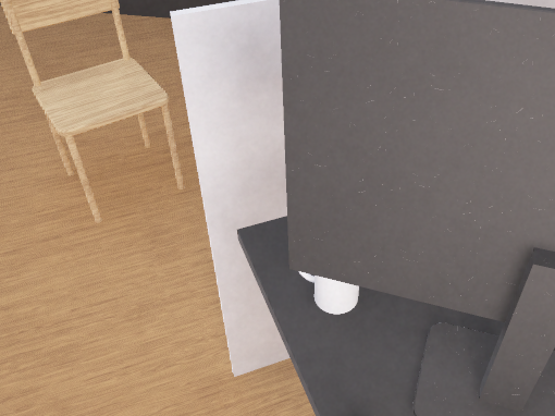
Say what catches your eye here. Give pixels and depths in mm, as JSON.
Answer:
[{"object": "monitor", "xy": [515, 191], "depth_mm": 548}]

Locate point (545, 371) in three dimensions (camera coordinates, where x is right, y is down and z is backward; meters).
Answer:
(0.375, 0.229, -0.770)

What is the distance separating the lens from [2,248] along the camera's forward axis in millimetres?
2317

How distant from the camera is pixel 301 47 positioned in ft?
1.747

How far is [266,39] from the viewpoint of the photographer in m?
1.123

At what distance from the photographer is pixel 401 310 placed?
0.872 metres

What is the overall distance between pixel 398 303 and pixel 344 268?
217 millimetres

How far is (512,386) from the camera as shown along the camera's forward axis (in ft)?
2.298

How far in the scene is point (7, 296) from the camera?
212.9cm

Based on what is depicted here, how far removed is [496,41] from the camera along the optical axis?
0.464 m

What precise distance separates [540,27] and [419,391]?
0.502m

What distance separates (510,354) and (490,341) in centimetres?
15.3

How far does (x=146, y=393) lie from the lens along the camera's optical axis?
180.3 cm

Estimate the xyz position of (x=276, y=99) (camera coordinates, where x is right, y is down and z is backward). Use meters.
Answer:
(0.000, -0.230, -1.218)

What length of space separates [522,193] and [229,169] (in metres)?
0.827
